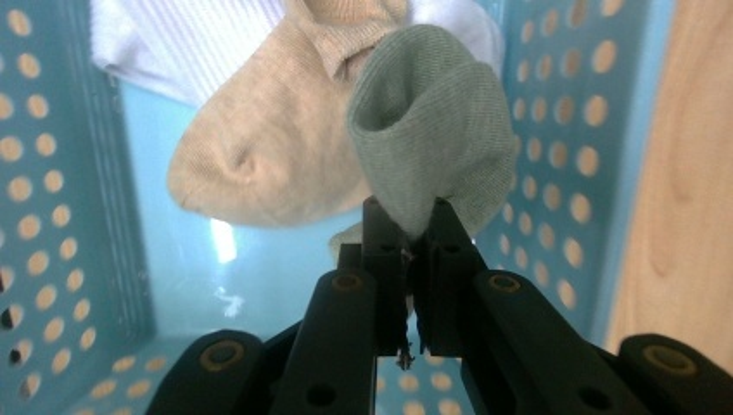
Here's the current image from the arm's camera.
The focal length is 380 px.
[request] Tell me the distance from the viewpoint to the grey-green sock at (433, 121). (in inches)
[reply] 3.4
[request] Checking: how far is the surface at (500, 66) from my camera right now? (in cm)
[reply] 16.6
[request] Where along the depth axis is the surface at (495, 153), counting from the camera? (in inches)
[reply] 4.4
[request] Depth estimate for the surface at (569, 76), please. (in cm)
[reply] 12.7
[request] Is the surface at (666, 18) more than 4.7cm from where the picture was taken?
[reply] Yes.
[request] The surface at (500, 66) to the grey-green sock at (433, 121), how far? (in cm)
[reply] 10.2
